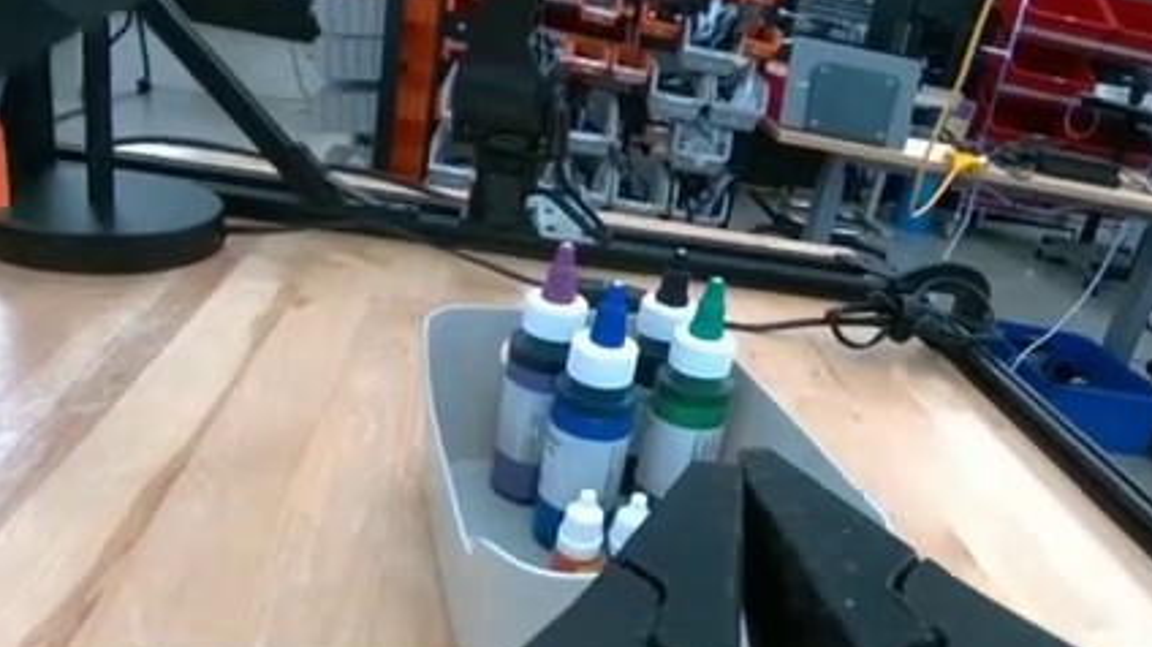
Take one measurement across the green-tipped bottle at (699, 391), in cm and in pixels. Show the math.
Physical size ≈ 3.1 cm
Opposite edges: (659, 379), (729, 400)
Size in pixels = √((729 - 659)² + (400 - 379)²) = 73 px
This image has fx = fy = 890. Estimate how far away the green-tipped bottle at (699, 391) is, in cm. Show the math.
Distance from the camera = focal length × physical size / size in pixels = 890 × 3.1 / 73 = 37.8 cm
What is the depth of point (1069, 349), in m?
2.680
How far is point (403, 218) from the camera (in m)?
0.712
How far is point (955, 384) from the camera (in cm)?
65.4
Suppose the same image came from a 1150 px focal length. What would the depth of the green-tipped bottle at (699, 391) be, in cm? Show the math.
Distance from the camera = focal length × physical size / size in pixels = 1150 × 3.1 / 73 = 48.8 cm
